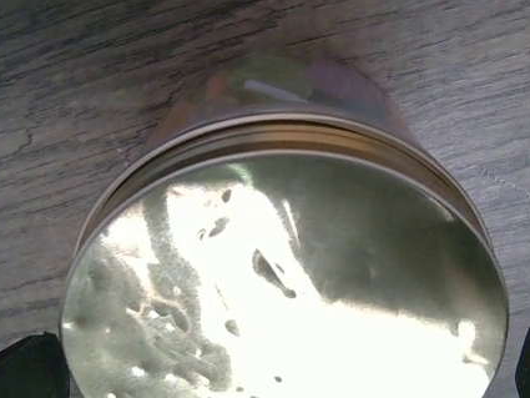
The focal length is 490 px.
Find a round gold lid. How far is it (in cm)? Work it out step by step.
Location: (281, 312)
Edges: (62, 314), (506, 314)
Size in pixels = 506 - 62 = 444 px
Real size ≈ 7.7 cm
Depth = focal length × real size / size in pixels = 490 × 7.7 / 444 = 8.5 cm
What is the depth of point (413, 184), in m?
0.07
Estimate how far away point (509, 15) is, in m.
0.13
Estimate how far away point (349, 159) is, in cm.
7.3
